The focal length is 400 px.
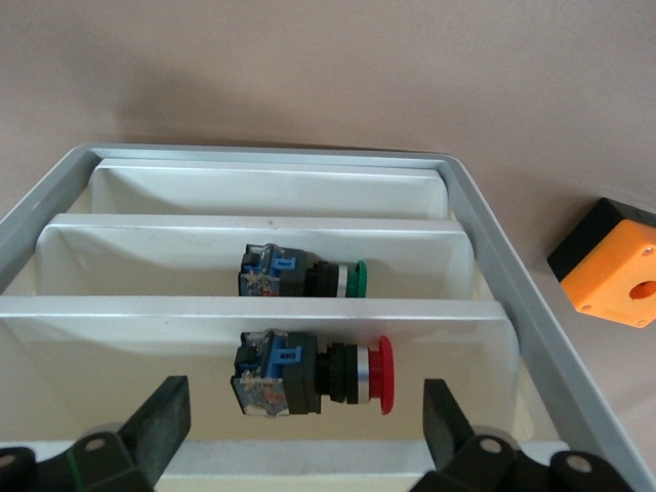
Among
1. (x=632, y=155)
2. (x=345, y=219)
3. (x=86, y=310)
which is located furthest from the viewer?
(x=632, y=155)

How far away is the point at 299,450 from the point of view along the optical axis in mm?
153

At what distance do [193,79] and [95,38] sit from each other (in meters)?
0.063

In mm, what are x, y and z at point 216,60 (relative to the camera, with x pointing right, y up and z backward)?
(-77, 127, -264)

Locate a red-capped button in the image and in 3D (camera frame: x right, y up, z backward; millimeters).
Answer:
(314, 372), at (-8, -58, -188)

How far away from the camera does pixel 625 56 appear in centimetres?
26.1

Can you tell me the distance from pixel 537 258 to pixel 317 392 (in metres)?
0.279

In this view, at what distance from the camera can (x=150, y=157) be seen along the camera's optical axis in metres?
0.292

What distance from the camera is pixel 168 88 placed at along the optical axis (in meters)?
0.276

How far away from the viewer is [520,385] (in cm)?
18.6

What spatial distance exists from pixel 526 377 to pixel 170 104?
282 millimetres

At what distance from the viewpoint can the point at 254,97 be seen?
28.1 centimetres

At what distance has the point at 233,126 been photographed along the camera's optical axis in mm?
294

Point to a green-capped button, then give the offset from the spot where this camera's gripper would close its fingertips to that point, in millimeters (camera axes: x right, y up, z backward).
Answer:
[304, 279], offset (-5, 45, -74)

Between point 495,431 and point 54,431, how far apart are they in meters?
0.233

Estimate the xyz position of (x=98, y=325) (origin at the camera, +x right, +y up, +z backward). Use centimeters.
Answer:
(-11.2, -3.6, -18.9)

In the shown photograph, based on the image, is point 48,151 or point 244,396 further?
point 48,151

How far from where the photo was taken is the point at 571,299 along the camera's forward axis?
34.2cm

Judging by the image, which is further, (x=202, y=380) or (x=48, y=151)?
(x=48, y=151)
